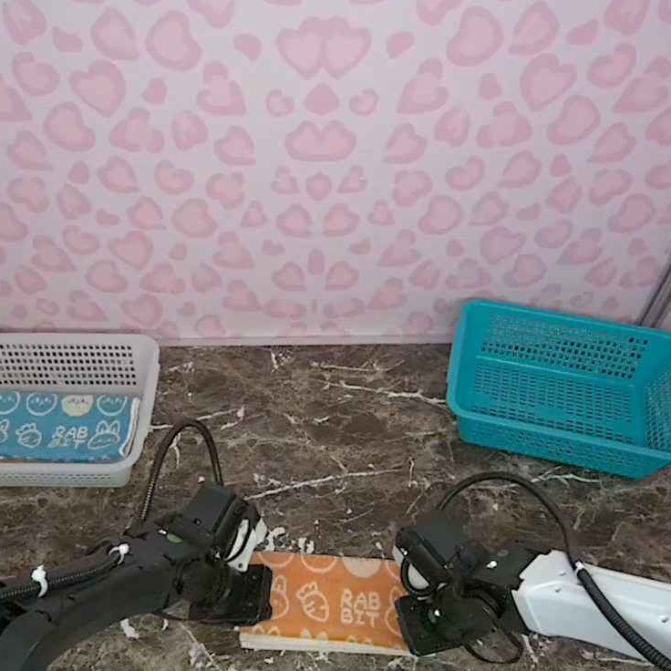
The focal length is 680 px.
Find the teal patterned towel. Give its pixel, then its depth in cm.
(1, 423), 107.1 cm
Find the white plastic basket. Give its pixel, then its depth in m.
(55, 407), 1.087 m
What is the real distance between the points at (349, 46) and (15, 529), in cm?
81.2
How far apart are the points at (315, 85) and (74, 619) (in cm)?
74.7
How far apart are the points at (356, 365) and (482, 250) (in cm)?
28.3
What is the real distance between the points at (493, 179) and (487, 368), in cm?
32.8
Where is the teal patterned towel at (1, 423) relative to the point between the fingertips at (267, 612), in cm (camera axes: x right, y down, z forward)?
-42.2, -23.9, 18.5
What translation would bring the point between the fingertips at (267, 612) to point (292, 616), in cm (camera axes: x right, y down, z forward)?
3.2, 0.6, 0.2
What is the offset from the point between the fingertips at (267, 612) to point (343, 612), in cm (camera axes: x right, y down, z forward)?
9.9, 0.3, 1.0
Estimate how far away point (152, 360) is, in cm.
107.4
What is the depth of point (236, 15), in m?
0.859
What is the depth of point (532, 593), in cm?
59.9
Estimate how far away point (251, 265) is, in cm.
114.9
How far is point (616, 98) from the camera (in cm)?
93.7
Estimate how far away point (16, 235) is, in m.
1.090
